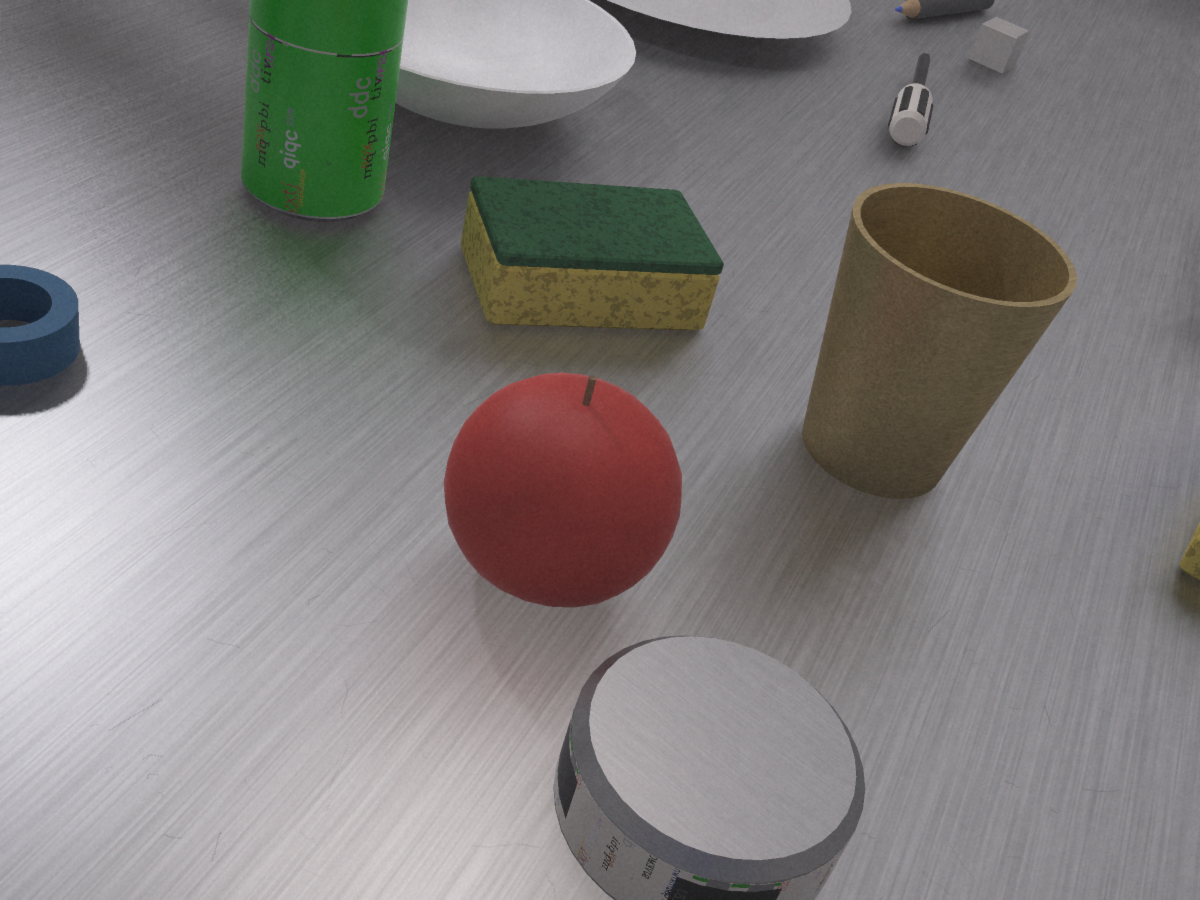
Operator: Please compute the straight-line distance between the screwdriver located at (912, 108) and the bowl located at (508, 60). Use cm. Just the number.
Robot: 25.0
Operator: Please compute the straight-line distance between the can located at (706, 776) and the cup located at (925, 334). Use cm. Just the number.
Robot: 19.6
Operator: Please compute the straight-line distance between the spot at pixel (50, 251) and the spot at pixel (611, 34). Use cm. Just the number.
Robot: 35.3
Operator: Please compute the straight-line distance between the spot at pixel (532, 421) and the spot at pixel (264, 178). Use cm. Just the number.
Robot: 25.1
Operator: Please compute the straight-line distance between the spot at pixel (213, 882) and the spot at pixel (526, 56). Use cm. Just the number.
Robot: 55.9
